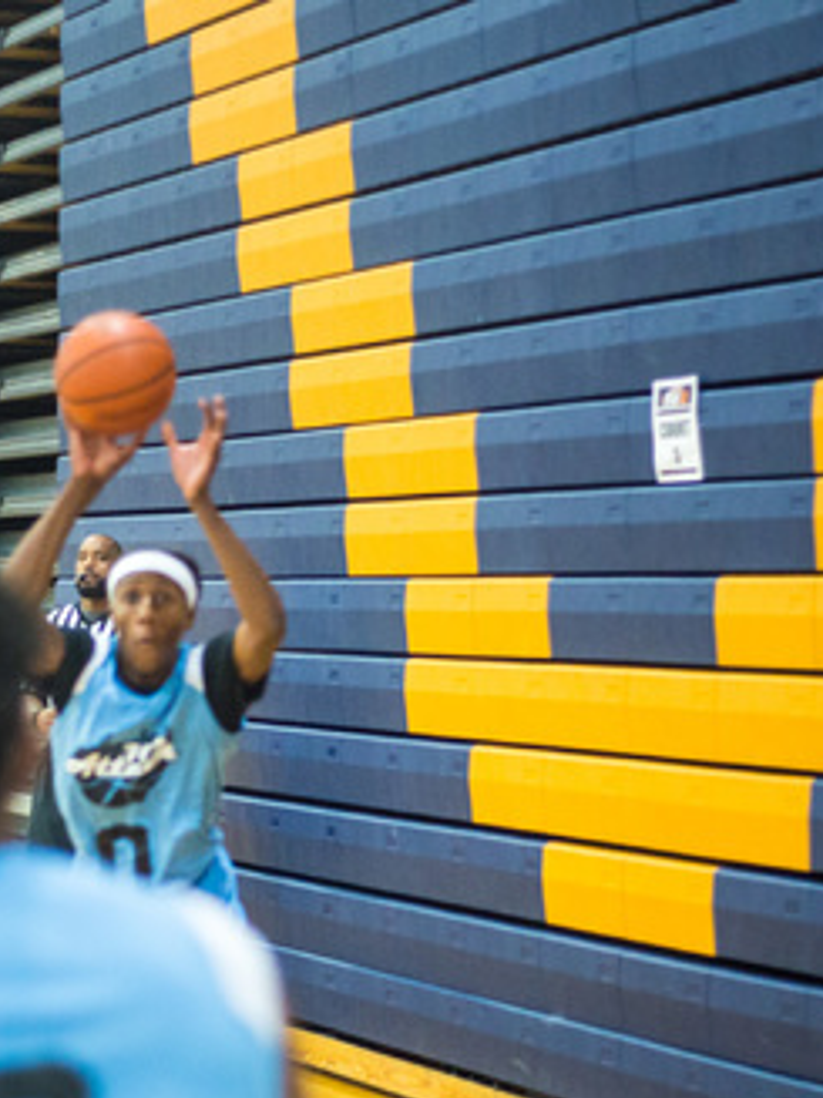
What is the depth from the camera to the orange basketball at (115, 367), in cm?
491.0
